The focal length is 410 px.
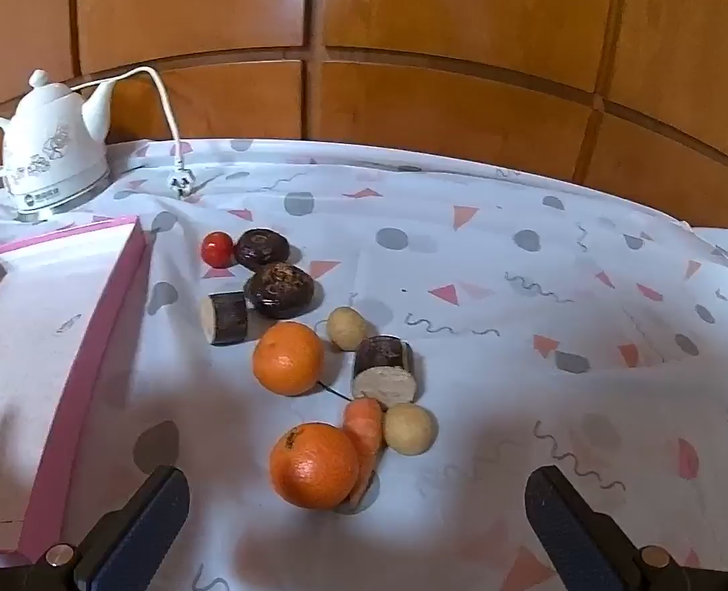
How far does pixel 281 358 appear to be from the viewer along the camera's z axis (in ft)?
0.694

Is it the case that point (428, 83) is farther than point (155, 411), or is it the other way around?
point (428, 83)

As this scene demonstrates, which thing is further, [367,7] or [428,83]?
[428,83]

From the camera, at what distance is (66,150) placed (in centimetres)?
38.9

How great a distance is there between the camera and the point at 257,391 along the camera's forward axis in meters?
0.224

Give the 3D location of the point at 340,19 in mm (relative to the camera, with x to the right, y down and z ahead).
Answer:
(-26, -350, 436)

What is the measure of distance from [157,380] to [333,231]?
21.8 centimetres

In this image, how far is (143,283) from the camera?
0.291 meters

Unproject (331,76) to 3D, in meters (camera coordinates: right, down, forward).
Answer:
(-0.040, -0.289, 0.485)

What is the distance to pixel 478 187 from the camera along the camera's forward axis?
484 millimetres

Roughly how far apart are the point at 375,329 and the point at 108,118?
0.457 m

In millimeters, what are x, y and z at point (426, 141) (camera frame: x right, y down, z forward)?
(83, -208, 525)

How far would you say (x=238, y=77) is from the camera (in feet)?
1.594

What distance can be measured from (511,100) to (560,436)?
0.440 m

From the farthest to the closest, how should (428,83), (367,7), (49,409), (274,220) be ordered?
(428,83)
(367,7)
(274,220)
(49,409)

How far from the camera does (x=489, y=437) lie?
8.27 inches

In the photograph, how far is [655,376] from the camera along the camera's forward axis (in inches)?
10.11

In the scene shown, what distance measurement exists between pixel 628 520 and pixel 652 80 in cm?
55.8

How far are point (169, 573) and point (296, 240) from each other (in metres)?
0.289

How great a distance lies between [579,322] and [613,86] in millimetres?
373

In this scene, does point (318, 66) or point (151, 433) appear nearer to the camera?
point (151, 433)

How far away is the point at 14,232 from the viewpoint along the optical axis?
38.4 cm

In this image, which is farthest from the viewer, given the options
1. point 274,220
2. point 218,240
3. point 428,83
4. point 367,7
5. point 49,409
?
point 428,83
